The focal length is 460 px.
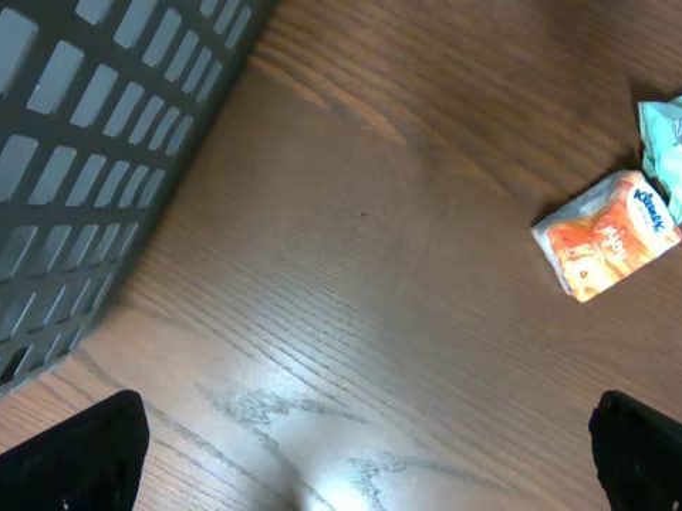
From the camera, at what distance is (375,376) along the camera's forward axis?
12.44 inches

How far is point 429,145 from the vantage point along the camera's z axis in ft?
1.01

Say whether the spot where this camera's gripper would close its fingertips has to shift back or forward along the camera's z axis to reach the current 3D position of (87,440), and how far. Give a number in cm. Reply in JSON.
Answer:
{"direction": "back", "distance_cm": 1.7}

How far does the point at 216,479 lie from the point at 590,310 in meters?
0.28

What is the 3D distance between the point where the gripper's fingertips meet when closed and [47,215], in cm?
17.2

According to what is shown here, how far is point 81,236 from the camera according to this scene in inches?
9.26

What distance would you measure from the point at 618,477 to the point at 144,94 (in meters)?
0.23

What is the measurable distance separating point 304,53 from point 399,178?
4.24 inches

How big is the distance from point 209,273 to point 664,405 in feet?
1.05

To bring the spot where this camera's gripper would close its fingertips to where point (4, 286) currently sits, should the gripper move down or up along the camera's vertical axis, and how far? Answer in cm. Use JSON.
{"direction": "up", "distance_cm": 2.1}

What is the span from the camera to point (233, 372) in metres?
0.33

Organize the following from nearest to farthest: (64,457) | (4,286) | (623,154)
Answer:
1. (64,457)
2. (4,286)
3. (623,154)

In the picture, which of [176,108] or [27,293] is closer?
[27,293]

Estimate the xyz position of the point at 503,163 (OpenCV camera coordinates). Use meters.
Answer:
(0.109, -0.061, 0.303)

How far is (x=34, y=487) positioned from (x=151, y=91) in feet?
0.64

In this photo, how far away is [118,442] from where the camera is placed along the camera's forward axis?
3.44 inches

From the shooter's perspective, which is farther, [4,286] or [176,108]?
[176,108]

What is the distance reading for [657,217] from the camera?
0.867 feet

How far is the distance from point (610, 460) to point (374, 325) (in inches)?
9.09

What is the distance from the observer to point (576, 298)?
28.0 cm

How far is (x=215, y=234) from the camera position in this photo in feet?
1.07

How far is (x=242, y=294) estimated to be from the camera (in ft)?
1.07

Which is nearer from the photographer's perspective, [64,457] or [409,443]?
[64,457]

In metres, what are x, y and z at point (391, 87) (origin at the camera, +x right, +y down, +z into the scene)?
(0.034, -0.114, 0.310)

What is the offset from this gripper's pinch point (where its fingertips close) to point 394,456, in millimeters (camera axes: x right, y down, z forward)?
(33, 105, 221)

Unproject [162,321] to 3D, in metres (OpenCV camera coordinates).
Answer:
(-0.126, 0.047, 0.332)

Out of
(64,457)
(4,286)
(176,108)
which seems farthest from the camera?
(176,108)
